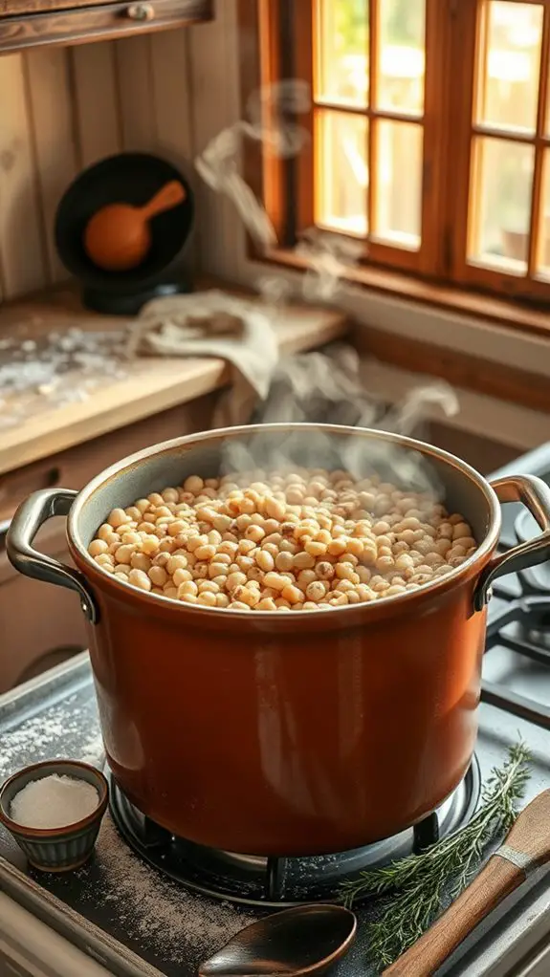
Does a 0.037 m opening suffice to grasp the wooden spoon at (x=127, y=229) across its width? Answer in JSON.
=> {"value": false}
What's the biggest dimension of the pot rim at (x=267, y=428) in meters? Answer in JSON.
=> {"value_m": 0.30}
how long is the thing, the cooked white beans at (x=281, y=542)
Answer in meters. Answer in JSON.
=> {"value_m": 0.27}
